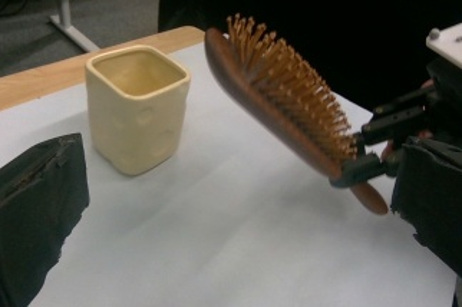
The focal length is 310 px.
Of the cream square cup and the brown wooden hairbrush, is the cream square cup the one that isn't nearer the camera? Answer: yes
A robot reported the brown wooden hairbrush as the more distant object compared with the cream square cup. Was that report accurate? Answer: no
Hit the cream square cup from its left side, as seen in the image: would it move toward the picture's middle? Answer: yes
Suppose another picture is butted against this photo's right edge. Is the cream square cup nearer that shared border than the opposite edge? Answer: no
